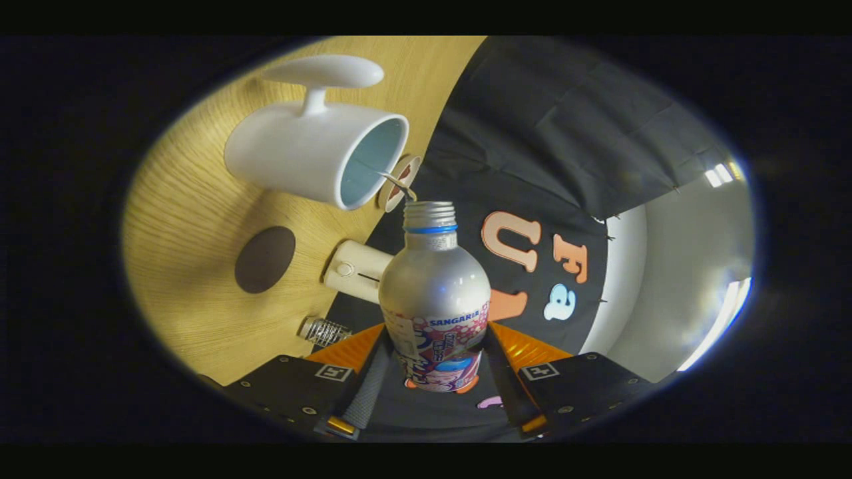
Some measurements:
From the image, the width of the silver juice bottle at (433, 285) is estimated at 6.0 cm.
